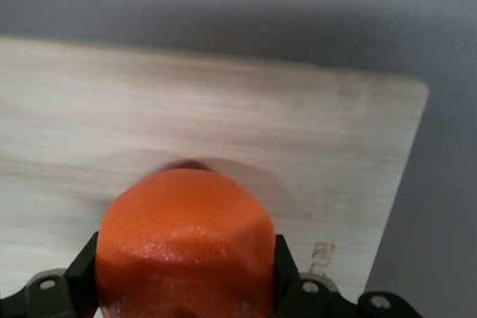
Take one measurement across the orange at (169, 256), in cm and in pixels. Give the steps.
Real size ~ 6.4 cm
Endpoints: (96, 256), (273, 256)
Size in pixels = 273 - 96 = 177 px
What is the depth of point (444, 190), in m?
0.18
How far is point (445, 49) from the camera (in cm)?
15.7
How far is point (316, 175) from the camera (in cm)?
16.6
